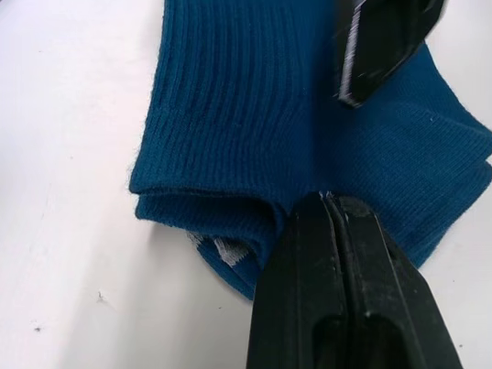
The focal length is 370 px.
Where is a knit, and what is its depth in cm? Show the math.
Pixel: (249, 132)
Endpoints: (147, 117), (489, 182)
Span in the image = √((489 - 147)² + (182 - 117)²) = 348 px
Real span ≈ 8.7 cm
Distance = focal length × real span / span in the image = 370 × 8.7 / 348 = 9.2 cm
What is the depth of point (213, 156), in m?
0.08
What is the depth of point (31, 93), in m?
0.14
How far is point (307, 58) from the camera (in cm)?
11.3
